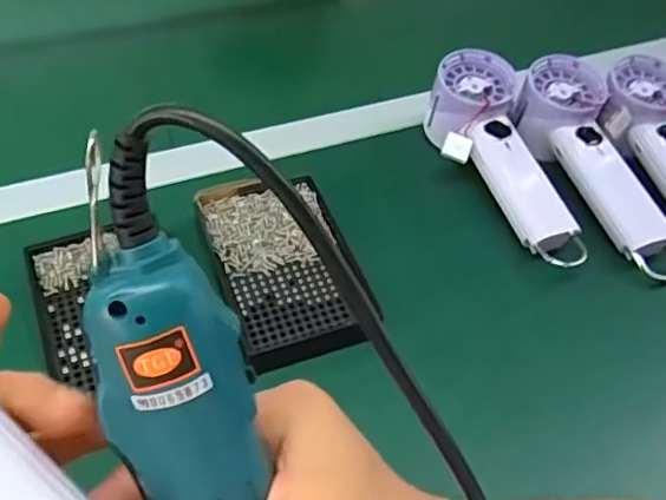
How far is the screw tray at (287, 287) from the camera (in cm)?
44.4
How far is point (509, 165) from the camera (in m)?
0.485
